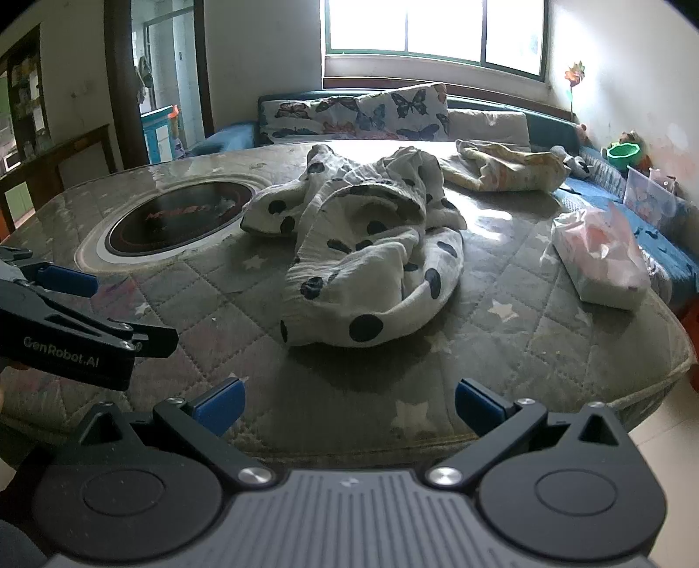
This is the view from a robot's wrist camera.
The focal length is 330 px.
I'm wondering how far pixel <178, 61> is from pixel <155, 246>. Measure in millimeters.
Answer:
4449 mm
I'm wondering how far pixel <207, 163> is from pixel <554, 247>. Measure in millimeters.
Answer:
648 mm
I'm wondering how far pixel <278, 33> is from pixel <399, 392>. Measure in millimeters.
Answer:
2252 mm
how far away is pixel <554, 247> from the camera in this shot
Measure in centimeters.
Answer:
32.6 cm
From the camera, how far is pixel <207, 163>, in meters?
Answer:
0.596 m
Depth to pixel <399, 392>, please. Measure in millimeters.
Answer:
189 mm
